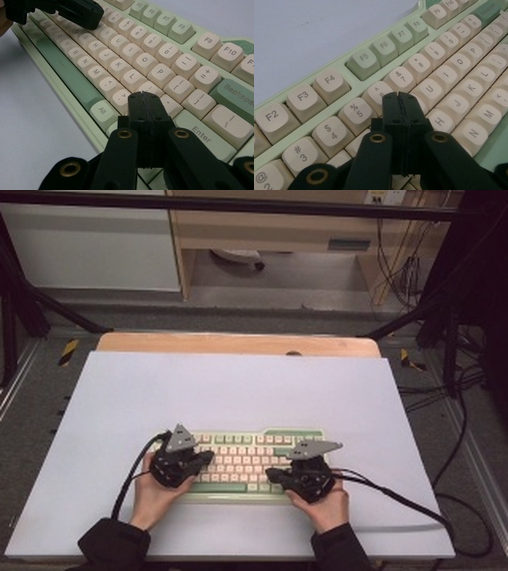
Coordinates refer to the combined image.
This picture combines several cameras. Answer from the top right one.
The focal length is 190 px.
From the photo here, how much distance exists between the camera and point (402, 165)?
3.02 inches

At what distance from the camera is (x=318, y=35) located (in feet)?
0.635

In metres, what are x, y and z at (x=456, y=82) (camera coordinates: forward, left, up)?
(0.137, -0.055, 0.009)

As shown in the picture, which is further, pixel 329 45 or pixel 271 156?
pixel 329 45

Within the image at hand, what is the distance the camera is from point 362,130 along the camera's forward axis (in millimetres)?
109

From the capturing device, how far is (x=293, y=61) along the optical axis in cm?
17.3

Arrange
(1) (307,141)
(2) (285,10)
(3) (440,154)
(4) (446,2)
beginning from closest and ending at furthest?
(3) (440,154) → (1) (307,141) → (4) (446,2) → (2) (285,10)

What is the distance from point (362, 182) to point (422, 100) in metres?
0.080

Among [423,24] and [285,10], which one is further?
[285,10]

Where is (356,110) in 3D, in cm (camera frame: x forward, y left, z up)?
(11.0, 1.4, -0.9)

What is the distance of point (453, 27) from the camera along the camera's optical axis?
0.159 meters

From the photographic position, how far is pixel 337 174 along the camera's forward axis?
5.9 centimetres

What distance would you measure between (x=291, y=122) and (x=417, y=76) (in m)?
0.085

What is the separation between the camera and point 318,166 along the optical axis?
0.062 meters

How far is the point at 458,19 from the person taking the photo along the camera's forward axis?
0.175 metres

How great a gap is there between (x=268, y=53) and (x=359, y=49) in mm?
102

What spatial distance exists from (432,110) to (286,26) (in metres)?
0.176

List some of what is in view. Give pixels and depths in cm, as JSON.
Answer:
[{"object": "keys", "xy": [437, 119], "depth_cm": 11.6}]
